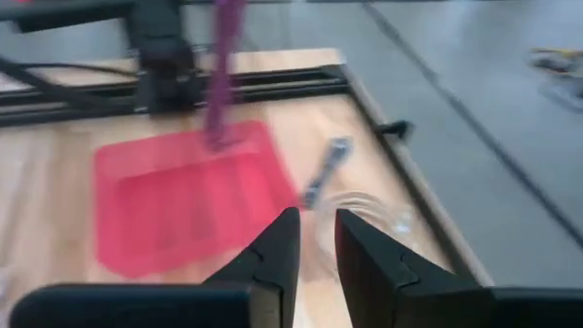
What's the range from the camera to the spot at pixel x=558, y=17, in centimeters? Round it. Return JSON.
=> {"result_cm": 355}
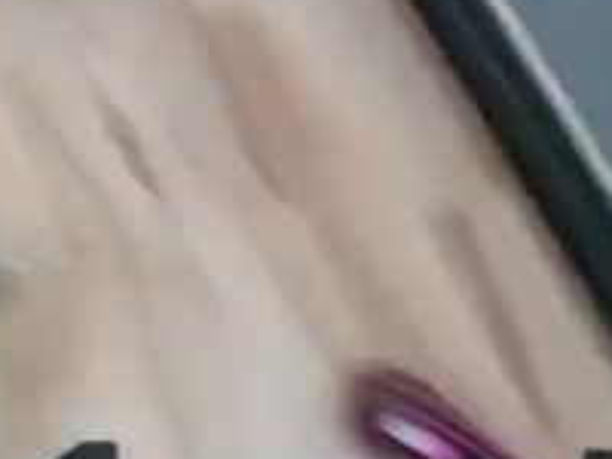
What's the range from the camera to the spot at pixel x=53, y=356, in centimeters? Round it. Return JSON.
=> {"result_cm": 33}
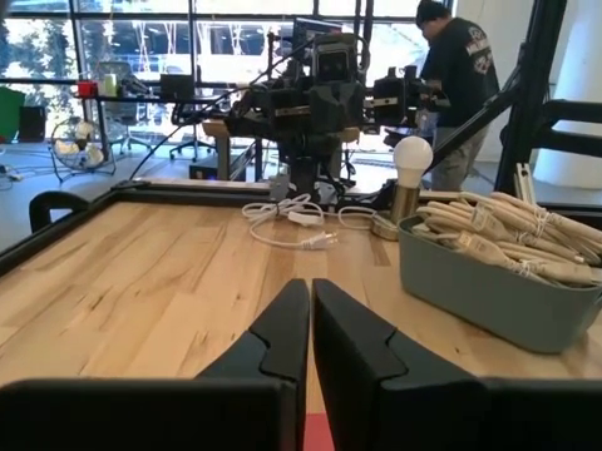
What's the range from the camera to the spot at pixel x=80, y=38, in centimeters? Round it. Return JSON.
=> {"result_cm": 421}
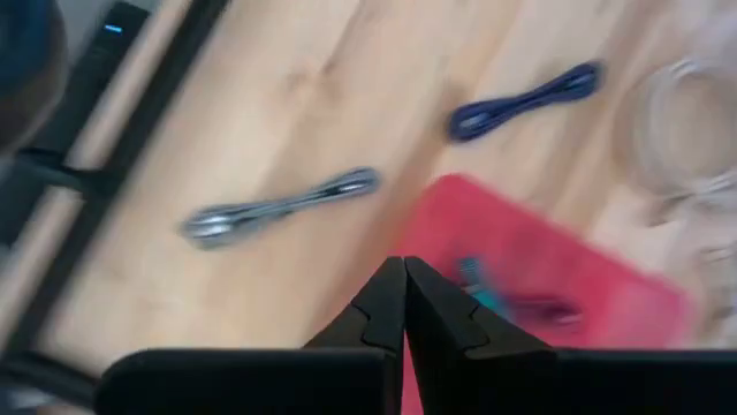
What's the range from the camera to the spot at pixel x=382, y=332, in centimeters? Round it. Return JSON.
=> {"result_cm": 6}
